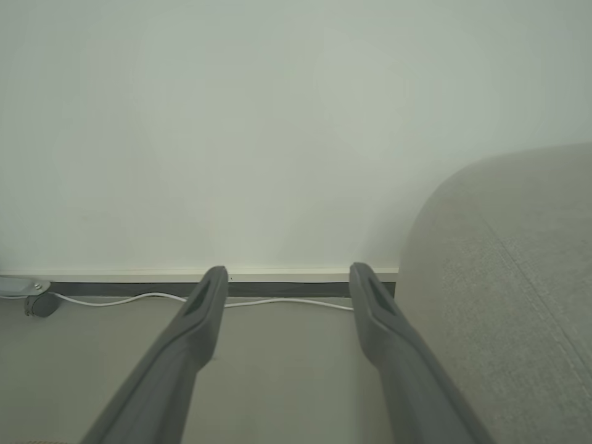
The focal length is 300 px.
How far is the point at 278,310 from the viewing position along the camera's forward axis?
2.025 feet

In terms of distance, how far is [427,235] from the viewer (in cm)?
30.7

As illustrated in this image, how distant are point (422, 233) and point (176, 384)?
304 millimetres

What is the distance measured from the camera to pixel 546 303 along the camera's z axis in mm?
159

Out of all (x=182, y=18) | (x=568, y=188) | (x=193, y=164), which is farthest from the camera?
(x=193, y=164)

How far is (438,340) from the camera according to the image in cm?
23.5

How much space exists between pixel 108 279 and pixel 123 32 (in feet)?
1.661

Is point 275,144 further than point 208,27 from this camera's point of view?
Yes

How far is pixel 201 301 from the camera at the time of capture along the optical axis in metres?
0.090

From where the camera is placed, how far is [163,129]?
47.4 cm

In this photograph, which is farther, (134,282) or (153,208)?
(134,282)

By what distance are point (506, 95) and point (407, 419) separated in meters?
0.470

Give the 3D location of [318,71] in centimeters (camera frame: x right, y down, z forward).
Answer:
(2.8, -19.5, 41.1)

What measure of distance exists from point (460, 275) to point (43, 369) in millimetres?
738

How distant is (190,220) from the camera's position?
22.45 inches

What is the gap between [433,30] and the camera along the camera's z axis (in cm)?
37.5

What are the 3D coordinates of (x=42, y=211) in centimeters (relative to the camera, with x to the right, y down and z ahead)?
(-51.6, -2.3, 59.1)
